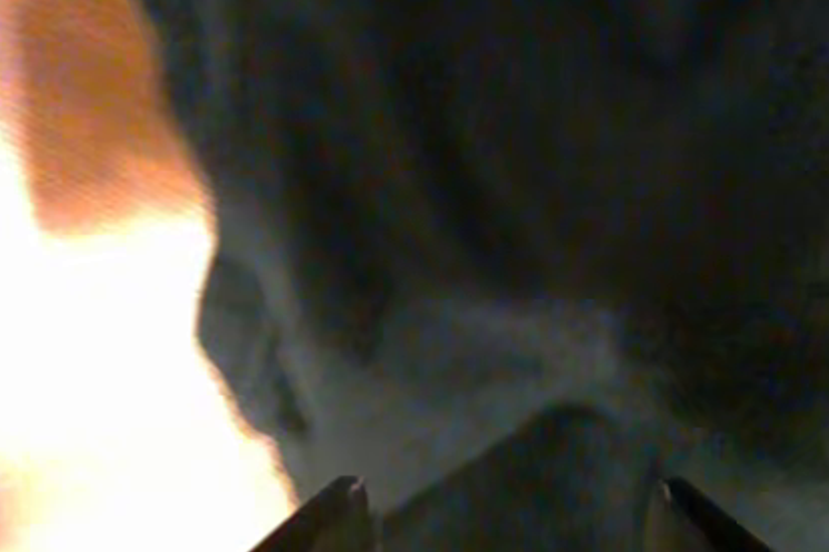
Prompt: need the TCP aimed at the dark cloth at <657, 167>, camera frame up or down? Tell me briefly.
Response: Shift up.

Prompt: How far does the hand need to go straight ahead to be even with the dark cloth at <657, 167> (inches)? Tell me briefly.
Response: 1.7 inches along the approach axis.

